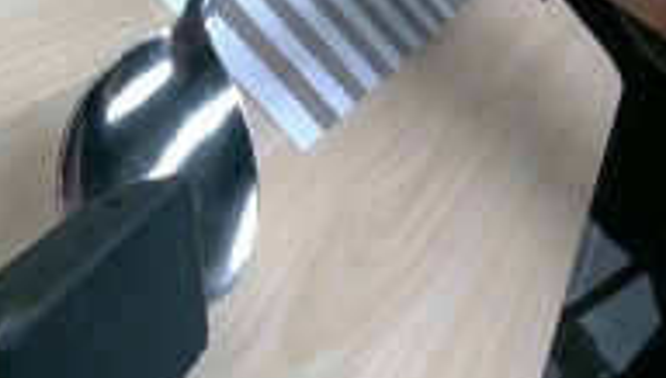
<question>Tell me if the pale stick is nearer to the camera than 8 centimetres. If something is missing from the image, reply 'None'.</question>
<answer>None</answer>
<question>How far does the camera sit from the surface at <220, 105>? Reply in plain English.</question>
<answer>11.6 centimetres, roughly.</answer>
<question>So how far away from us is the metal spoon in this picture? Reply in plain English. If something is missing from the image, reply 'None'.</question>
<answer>10.9 centimetres, roughly.</answer>
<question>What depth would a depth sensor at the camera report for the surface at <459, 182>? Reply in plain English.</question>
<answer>The camera is 25.7 centimetres from the surface at <459, 182>.</answer>
